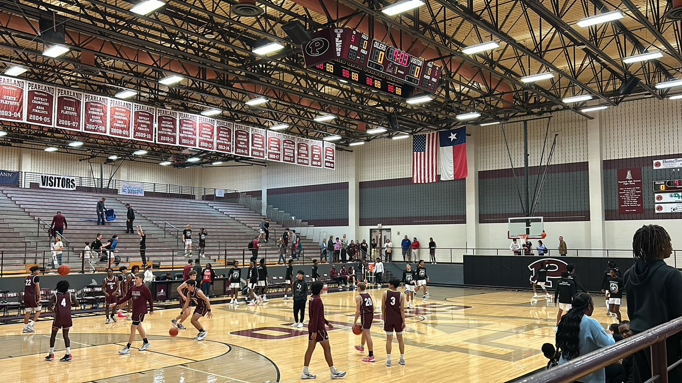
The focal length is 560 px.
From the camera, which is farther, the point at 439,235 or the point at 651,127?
the point at 439,235

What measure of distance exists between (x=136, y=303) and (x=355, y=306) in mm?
11686

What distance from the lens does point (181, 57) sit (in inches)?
784

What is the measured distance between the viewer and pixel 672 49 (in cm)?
1864

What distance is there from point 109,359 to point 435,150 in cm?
2120

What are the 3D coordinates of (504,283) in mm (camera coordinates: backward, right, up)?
(-29906, 8767, -4940)

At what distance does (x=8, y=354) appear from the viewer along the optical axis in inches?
488

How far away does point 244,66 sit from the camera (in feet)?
68.0

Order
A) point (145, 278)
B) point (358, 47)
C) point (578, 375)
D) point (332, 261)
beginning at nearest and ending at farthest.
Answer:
point (578, 375) < point (358, 47) < point (145, 278) < point (332, 261)

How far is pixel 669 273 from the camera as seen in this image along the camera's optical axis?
340 centimetres

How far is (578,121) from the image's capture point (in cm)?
2986

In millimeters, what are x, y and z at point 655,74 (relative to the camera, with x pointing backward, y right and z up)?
(-24156, 13609, 5099)

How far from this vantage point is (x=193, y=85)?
26.7 meters

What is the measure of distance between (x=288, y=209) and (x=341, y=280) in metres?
13.4

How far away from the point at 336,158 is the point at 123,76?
21.4 m

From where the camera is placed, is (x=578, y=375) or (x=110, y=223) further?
(x=110, y=223)

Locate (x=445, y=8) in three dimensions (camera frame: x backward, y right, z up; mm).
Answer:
(-17875, 3345, 5869)

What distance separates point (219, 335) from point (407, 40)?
12031 millimetres

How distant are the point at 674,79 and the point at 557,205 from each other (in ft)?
34.1

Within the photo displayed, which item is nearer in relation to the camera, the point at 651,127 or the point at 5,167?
the point at 651,127

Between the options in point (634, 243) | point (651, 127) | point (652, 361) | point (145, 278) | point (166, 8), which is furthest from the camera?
point (651, 127)

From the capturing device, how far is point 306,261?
1334 inches

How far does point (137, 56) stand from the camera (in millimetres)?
20625
